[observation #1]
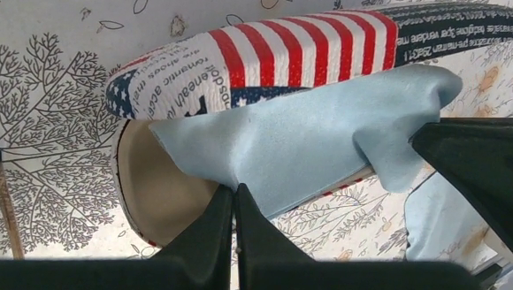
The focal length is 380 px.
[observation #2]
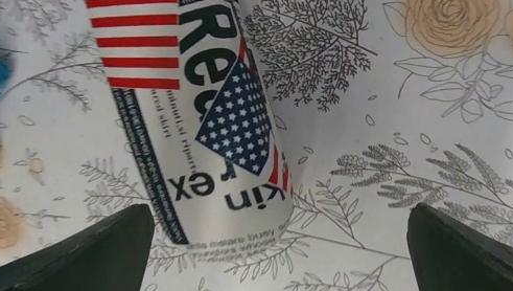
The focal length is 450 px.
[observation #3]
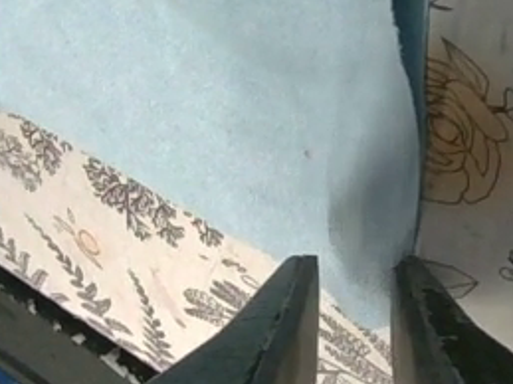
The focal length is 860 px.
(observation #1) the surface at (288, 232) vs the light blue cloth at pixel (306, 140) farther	the surface at (288, 232)
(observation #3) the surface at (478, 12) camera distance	11.3 centimetres
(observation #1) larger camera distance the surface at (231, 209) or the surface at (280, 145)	the surface at (280, 145)
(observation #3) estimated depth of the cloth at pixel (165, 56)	16.1 centimetres
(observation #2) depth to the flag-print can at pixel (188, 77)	17.0 centimetres
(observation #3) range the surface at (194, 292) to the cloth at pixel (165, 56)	6.6 centimetres
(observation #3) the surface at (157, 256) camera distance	21.0 centimetres
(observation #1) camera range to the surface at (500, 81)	29.5 centimetres
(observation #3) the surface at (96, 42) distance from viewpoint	17.5 centimetres
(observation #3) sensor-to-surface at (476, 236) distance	13.4 centimetres
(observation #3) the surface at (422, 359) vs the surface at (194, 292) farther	the surface at (194, 292)
